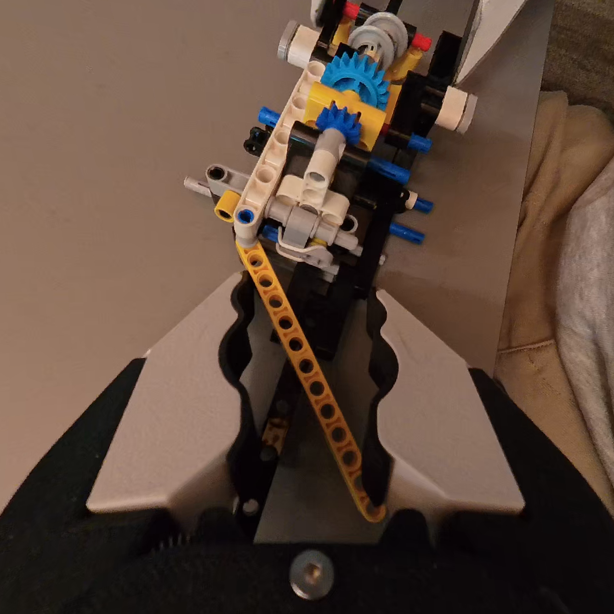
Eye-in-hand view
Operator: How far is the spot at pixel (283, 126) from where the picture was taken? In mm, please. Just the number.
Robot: 124
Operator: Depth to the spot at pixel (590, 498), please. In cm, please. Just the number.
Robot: 6.1
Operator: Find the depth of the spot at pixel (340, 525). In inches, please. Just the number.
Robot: 5.2
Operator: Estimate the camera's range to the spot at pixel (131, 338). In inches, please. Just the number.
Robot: 5.6
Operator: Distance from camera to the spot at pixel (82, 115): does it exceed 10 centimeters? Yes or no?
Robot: yes
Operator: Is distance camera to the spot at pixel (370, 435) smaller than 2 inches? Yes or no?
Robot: no
